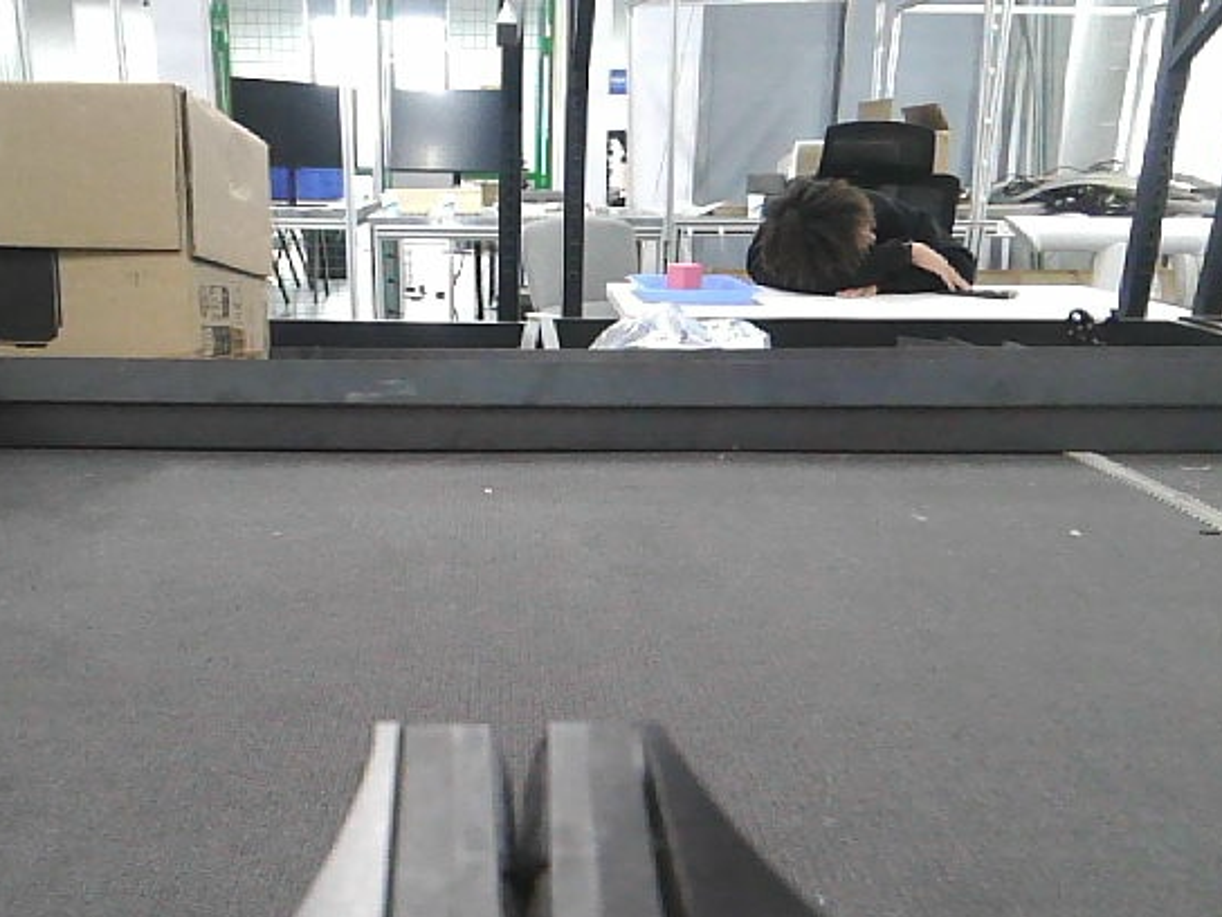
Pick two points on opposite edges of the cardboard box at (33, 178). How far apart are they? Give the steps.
True size ≈ 20.9 cm
Endpoints: (32, 352), (35, 83)
Size in the image = √((35 - 32)² + (352 - 83)²) = 269 px
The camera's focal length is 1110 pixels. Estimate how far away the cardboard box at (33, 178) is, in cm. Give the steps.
Depth = focal length × true size / size in the image = 1110 × 20.9 / 269 = 86.2 cm
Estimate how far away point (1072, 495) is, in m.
0.795
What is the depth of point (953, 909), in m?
0.363
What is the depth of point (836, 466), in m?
0.867
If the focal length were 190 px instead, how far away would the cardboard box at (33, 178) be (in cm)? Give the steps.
Depth = focal length × true size / size in the image = 190 × 20.9 / 269 = 14.8 cm
